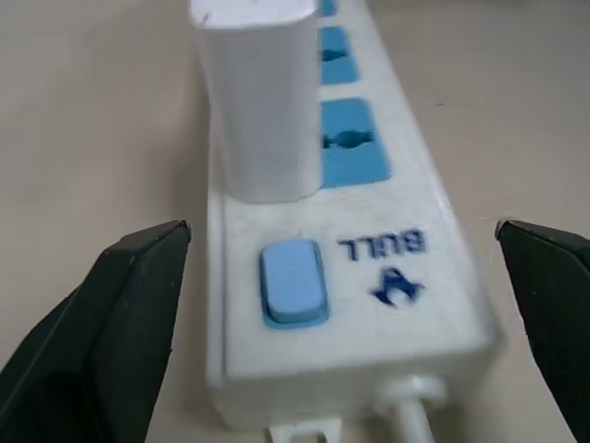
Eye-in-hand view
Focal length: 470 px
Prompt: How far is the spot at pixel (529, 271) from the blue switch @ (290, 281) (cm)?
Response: 4 cm

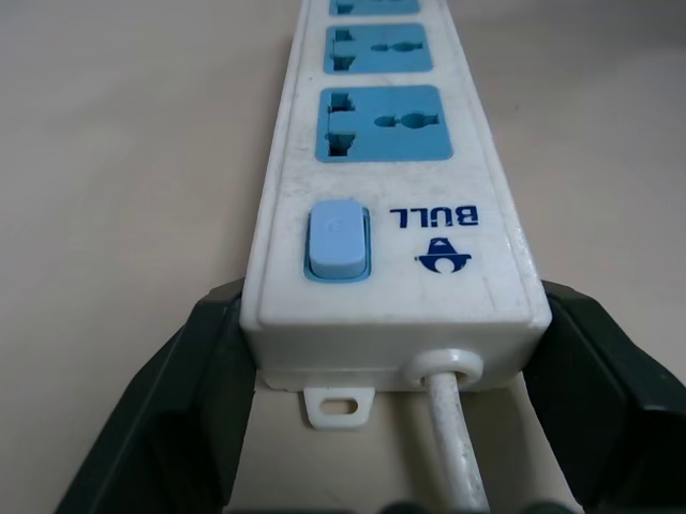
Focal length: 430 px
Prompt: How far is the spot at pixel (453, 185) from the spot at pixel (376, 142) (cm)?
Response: 2 cm

